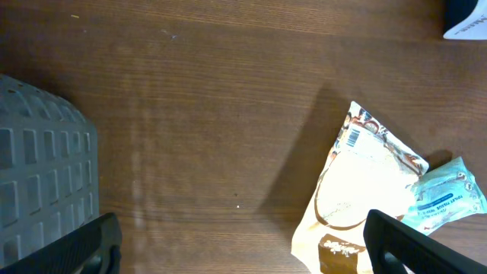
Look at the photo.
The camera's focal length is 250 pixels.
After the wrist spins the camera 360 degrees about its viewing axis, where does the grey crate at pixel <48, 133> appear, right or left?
left
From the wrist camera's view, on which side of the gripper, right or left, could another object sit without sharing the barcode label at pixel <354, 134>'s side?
left
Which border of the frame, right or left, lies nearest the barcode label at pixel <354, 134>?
right
